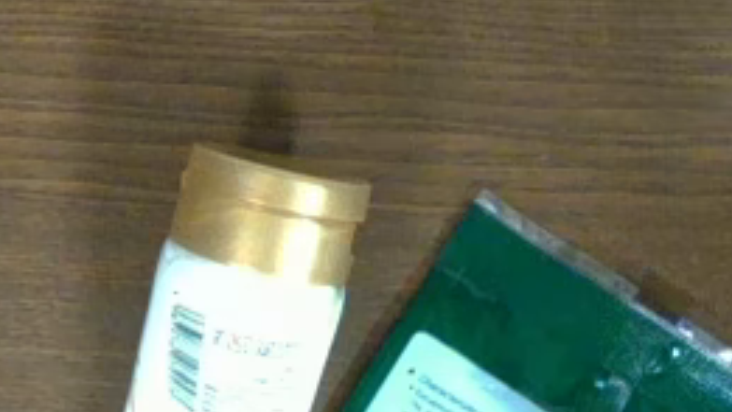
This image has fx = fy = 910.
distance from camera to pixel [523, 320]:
27 centimetres.
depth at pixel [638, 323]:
28 centimetres.
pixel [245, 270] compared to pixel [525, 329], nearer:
Pixel [245, 270].
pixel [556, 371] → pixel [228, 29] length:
14 centimetres.
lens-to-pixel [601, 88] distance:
28 centimetres.
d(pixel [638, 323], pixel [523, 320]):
3 centimetres.
